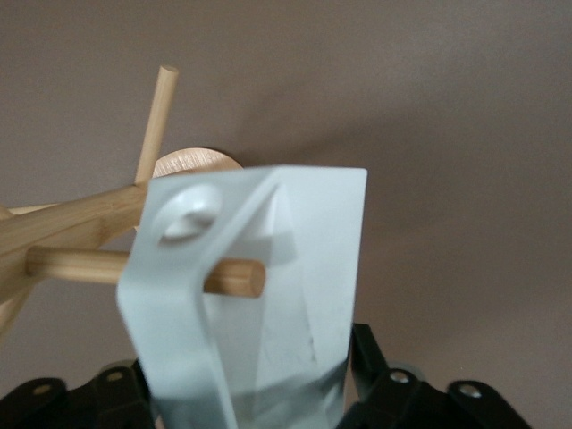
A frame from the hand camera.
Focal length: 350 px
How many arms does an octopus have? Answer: An octopus has eight arms.
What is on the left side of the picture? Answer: It is a wooden rack with pegs sticking out of it.
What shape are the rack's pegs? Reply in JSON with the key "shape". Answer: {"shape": "cylindrical"}
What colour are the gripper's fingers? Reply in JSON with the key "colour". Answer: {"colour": "black"}
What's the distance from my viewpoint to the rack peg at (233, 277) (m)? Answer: 0.083
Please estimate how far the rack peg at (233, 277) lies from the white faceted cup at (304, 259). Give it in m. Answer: 0.045
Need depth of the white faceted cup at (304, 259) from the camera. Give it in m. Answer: 0.124
